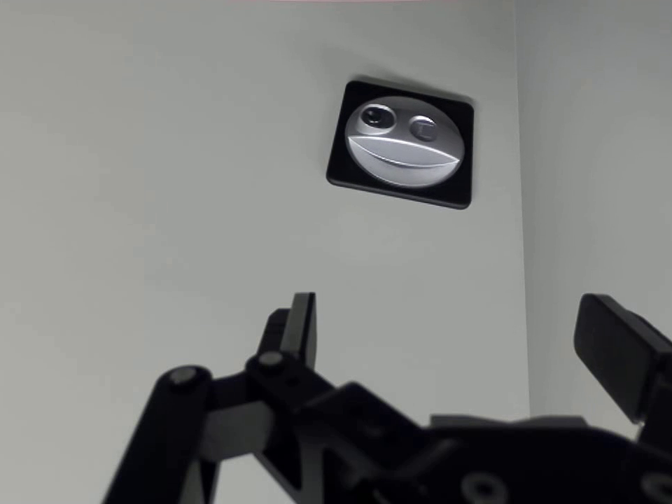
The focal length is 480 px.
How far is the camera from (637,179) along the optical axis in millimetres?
416

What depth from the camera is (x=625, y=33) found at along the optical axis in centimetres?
52.1

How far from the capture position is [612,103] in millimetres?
458

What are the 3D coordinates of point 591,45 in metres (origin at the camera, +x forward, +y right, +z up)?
(0.497, 0.269, 0.217)

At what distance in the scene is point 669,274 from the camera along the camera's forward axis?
373 mm

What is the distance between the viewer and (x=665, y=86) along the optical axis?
488 millimetres

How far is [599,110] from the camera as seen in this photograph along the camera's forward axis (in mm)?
451

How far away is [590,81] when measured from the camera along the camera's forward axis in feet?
1.537

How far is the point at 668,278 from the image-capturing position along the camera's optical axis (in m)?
0.370

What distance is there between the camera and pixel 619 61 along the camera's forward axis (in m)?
0.493
